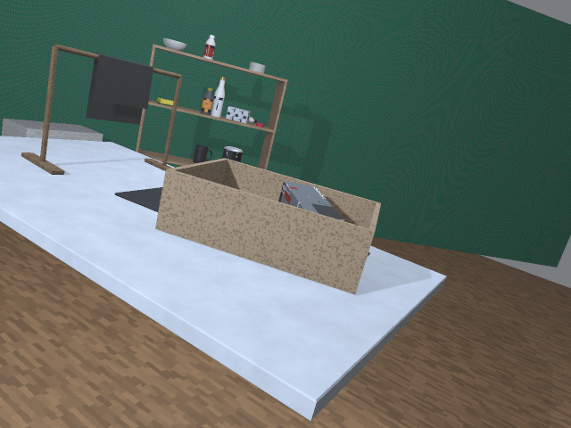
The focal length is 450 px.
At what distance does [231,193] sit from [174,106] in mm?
647

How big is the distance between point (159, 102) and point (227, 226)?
1.972 metres

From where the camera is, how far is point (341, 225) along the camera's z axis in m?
0.784

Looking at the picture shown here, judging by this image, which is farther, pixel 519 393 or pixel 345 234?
pixel 519 393

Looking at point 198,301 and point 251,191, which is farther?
point 251,191

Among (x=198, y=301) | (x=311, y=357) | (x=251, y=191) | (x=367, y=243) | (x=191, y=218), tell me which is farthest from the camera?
(x=251, y=191)

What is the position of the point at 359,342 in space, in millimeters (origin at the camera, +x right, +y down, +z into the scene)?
(105, 183, 642)

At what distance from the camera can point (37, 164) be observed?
43.15 inches

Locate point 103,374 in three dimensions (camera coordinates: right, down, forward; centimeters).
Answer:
(-69.0, 60.5, 170.6)

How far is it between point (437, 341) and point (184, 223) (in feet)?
7.372

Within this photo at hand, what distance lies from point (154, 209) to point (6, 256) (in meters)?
1.859

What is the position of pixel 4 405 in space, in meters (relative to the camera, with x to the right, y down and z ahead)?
(-0.904, 0.617, 1.454)

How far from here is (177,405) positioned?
1644 millimetres

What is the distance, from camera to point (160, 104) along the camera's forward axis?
255.6 cm

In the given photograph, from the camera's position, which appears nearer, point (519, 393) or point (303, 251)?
point (303, 251)

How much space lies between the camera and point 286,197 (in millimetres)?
957

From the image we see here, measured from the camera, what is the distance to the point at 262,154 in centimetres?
292.5

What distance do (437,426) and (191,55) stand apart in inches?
87.18

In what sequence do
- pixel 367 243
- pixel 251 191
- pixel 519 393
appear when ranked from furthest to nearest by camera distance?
pixel 519 393
pixel 251 191
pixel 367 243

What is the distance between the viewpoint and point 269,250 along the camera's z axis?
0.825 metres

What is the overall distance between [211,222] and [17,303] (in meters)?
1.617

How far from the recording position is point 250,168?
1.108m

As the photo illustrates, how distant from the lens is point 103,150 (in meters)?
1.455
